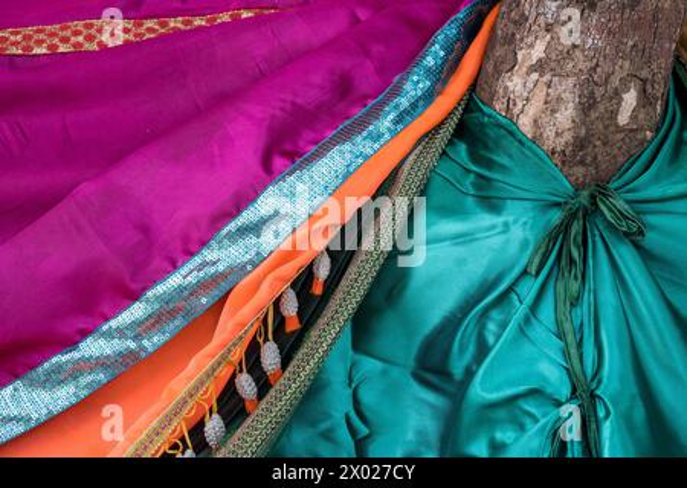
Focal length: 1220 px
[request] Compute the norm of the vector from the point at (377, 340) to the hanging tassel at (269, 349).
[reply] 0.13 m
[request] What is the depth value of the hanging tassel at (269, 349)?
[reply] 1.33 m
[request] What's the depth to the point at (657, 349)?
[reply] 1.30 m
